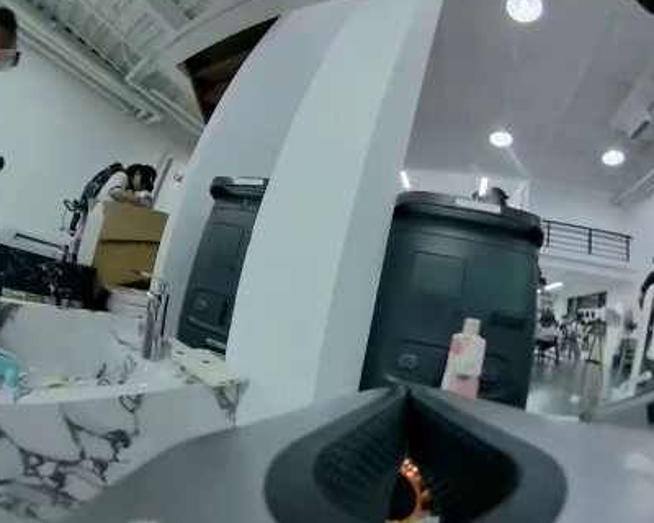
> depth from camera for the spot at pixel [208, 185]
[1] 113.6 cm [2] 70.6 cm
1
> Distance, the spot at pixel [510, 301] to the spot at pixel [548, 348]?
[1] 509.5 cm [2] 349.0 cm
1
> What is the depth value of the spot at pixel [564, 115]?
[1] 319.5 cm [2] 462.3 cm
1
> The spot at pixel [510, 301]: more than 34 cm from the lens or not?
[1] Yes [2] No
1
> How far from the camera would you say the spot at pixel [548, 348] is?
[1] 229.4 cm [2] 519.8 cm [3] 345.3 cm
3
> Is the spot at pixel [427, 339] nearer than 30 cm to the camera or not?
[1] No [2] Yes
1
